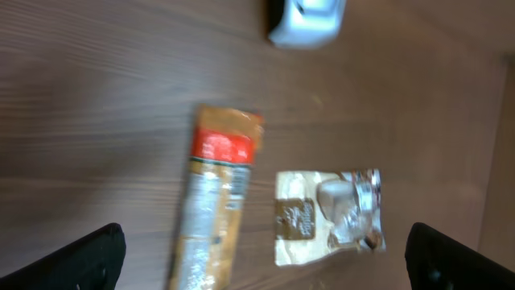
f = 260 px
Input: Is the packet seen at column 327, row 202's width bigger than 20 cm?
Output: no
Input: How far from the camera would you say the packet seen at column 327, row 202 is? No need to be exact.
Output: 47 cm
